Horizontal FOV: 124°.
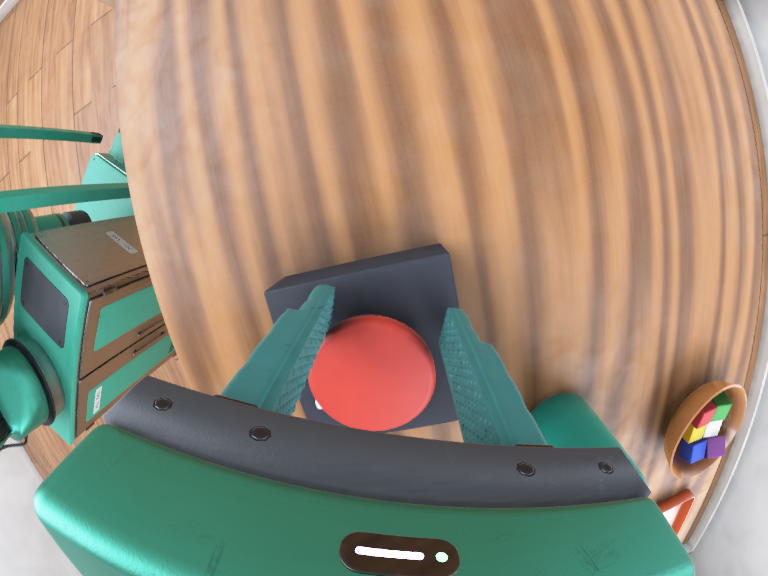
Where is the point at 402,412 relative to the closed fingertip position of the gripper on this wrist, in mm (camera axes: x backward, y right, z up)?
(3, 9, -59)

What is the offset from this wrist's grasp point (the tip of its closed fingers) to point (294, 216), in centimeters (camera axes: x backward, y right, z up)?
(-4.4, -6.8, 6.9)

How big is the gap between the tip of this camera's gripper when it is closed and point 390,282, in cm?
2.1

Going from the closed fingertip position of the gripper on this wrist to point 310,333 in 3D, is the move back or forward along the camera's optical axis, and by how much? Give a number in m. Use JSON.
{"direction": "back", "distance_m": 0.066}

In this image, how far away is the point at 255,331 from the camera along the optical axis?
276 mm

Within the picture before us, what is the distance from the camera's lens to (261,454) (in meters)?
0.061

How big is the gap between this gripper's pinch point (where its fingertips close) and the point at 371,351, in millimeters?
24

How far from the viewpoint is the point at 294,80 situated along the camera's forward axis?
226 mm

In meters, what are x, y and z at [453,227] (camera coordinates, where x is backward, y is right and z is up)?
(-0.248, 0.050, 0.043)

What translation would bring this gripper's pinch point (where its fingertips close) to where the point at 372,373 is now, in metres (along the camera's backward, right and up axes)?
(0.008, -0.009, -0.032)

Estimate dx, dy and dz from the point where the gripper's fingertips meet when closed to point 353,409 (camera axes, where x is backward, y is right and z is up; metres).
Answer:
(0.002, -0.021, -0.057)

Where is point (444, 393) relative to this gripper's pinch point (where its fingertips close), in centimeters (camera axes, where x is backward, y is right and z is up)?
(-2.4, 3.9, -5.5)

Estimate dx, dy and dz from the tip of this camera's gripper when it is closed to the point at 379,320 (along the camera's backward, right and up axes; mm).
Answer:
(14, -5, -1)

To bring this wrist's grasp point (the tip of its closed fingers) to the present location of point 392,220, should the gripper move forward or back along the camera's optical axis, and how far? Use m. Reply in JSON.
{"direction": "forward", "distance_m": 0.042}

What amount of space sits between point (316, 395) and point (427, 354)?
0.071 m

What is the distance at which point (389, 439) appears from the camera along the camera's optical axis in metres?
0.073

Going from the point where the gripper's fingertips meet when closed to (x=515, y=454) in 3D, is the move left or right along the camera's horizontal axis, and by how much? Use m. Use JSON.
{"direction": "right", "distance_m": 0.028}

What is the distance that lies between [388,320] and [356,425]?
71 millimetres

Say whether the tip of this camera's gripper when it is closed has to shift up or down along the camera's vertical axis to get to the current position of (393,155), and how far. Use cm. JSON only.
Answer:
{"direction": "up", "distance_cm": 10.9}

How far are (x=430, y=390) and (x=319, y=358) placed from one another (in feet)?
0.220
